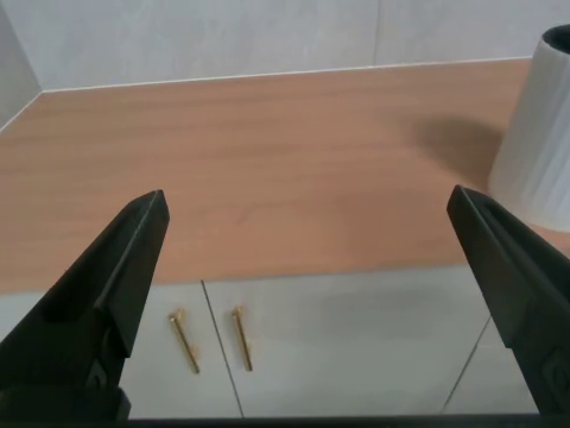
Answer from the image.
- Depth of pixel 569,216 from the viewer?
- 410 mm.
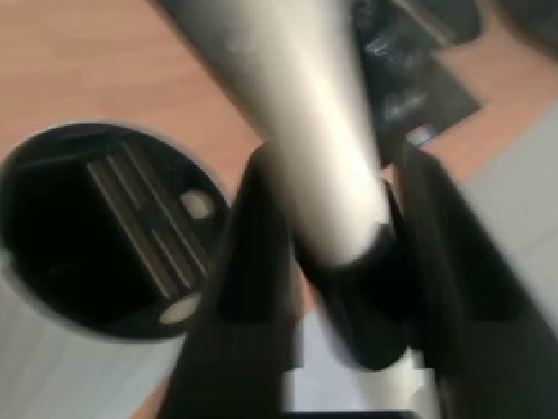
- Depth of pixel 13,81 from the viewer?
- 485 mm.
